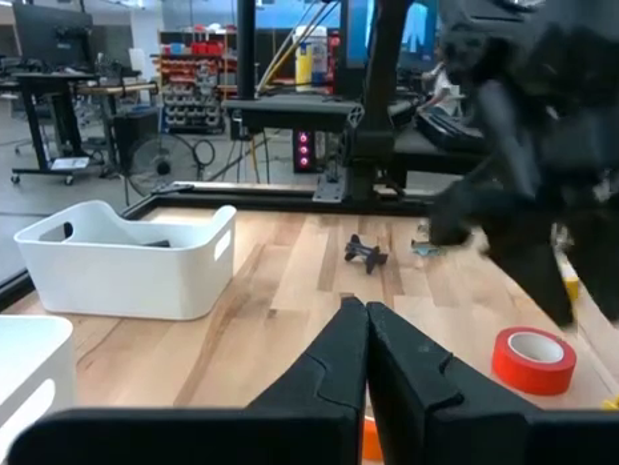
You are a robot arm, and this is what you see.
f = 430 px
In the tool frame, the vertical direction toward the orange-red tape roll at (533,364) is down.
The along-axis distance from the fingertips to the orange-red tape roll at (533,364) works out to 21 centimetres.
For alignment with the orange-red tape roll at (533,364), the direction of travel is right.
